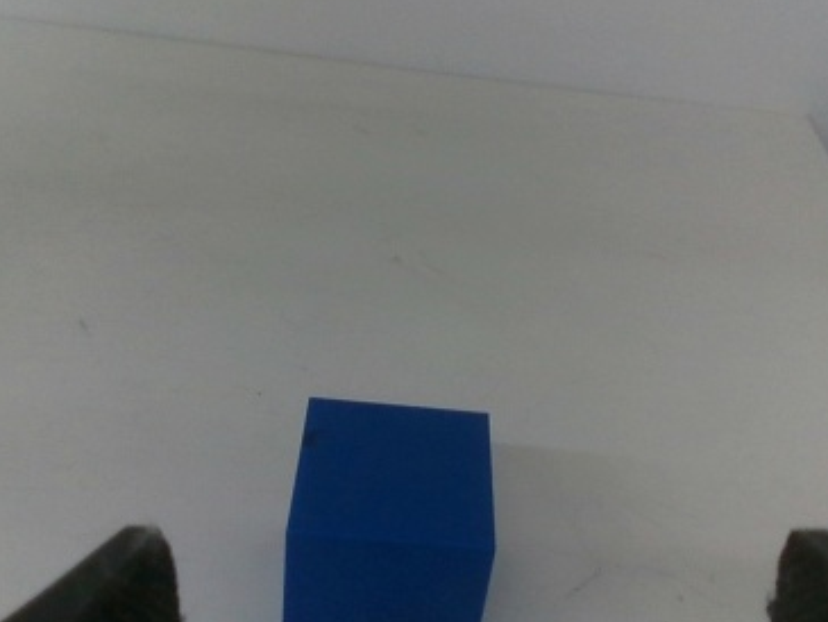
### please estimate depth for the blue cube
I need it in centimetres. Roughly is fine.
approximately 24 cm

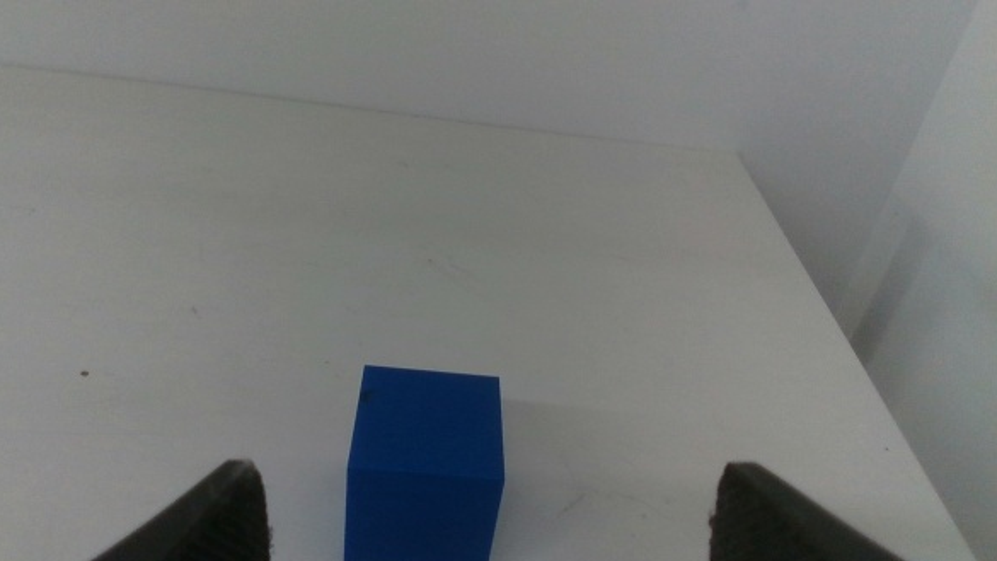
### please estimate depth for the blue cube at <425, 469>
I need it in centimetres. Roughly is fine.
approximately 24 cm

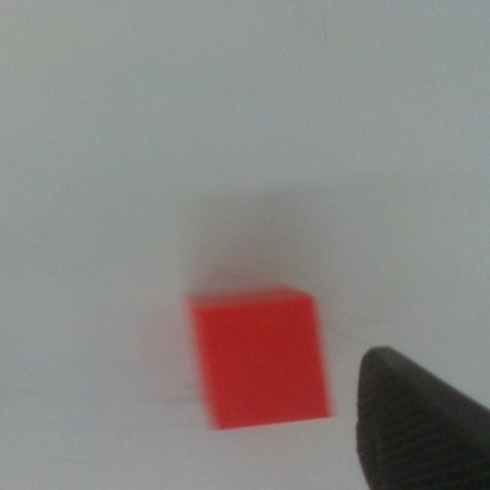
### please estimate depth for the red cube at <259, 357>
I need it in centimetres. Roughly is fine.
approximately 23 cm

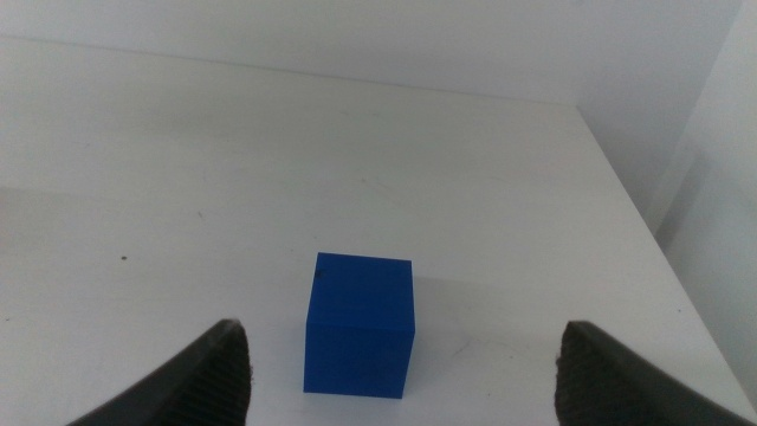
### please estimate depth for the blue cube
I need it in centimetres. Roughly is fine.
approximately 24 cm

